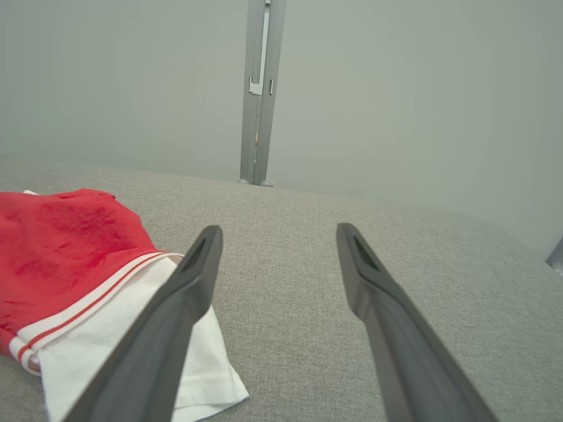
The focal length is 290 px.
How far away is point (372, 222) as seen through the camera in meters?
0.42

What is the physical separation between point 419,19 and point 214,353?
2.465 feet

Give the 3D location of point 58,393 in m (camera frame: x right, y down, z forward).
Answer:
(-0.126, 0.103, 0.153)

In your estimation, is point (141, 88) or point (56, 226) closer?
point (56, 226)

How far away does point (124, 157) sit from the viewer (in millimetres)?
782

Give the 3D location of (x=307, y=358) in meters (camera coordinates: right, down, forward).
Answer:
(0.019, 0.112, 0.220)

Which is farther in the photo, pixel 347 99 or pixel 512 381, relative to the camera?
pixel 347 99

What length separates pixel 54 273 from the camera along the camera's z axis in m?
0.21

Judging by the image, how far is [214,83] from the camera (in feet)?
2.27

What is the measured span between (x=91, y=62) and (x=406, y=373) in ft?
2.86

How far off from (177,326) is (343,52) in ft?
2.38

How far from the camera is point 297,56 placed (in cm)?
66.7

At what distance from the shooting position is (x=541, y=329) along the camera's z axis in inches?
11.16

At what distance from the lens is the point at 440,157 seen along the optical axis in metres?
0.76

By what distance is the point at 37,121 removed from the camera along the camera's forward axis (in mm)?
737

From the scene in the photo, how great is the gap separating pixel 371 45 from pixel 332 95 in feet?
0.43

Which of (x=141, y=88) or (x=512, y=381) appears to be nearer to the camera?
(x=512, y=381)
